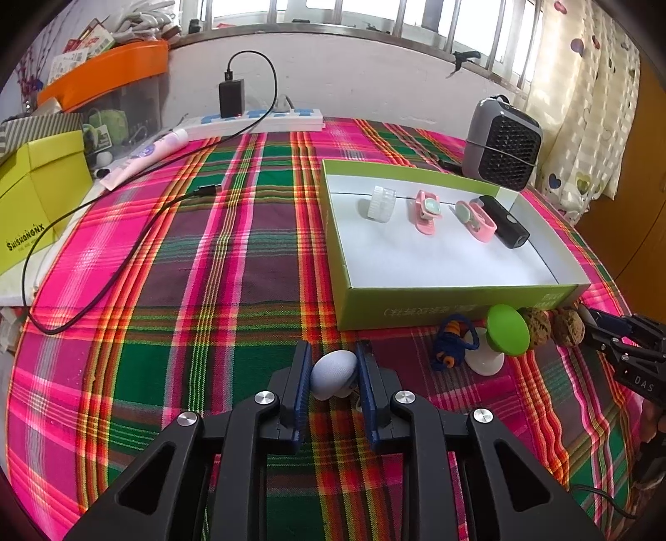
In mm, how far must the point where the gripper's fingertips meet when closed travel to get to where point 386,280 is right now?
62

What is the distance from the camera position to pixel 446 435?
6.3 centimetres

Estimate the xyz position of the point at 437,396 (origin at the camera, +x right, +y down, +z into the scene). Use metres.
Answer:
(0.055, 0.060, 0.119)

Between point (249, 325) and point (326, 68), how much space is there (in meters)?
0.559

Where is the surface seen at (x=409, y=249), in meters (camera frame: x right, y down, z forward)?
(0.059, -0.026, 0.190)

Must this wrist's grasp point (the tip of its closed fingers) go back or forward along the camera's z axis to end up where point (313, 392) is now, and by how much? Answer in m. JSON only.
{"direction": "back", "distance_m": 0.029}

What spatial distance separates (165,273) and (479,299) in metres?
0.202

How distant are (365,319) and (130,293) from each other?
0.158m

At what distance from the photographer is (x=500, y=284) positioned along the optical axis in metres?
0.178

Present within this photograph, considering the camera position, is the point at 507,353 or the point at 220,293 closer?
the point at 507,353

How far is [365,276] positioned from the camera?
166mm

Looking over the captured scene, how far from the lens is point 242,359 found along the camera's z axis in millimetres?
123

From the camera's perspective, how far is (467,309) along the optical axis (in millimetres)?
136

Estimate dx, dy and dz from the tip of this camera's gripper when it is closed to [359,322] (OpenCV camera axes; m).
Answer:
(0.014, -0.014, 0.002)

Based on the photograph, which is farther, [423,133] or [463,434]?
[423,133]

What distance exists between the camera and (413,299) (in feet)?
0.398

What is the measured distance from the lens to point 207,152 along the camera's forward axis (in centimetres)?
28.8

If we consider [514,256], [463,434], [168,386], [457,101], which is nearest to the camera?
[463,434]

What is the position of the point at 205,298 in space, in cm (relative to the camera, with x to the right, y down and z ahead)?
(-7.8, 0.9, 14.3)

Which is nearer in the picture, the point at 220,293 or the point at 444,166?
the point at 220,293

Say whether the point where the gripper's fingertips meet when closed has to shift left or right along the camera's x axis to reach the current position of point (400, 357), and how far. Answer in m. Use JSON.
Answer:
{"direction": "right", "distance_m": 0.037}

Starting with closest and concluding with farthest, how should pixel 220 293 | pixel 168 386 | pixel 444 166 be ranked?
pixel 168 386
pixel 220 293
pixel 444 166

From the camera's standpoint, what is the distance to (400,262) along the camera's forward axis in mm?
179

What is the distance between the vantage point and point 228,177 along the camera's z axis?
239mm

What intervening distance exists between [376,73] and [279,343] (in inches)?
23.43

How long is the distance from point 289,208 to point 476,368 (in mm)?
184

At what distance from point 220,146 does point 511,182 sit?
418mm
